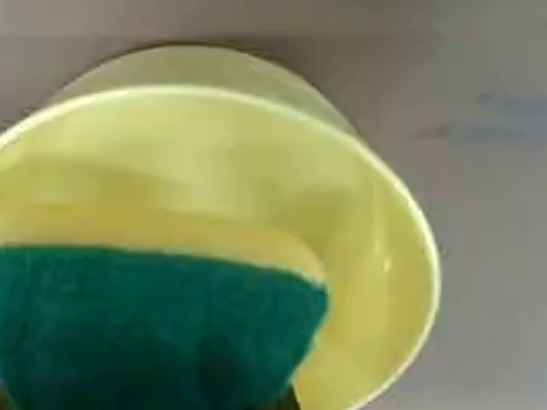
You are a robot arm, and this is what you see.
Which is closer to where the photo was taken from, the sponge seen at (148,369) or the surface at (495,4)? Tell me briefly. The sponge seen at (148,369) is closest.
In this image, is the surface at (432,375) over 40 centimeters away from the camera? nope
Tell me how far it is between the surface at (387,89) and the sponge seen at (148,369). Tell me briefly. Just about 9.5 centimeters.
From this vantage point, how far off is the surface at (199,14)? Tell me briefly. 15.4 centimeters.
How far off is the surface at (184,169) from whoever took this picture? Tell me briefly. Its depth is about 17.5 centimeters.
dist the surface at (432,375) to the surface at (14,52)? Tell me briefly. Close to 17.9 centimeters.
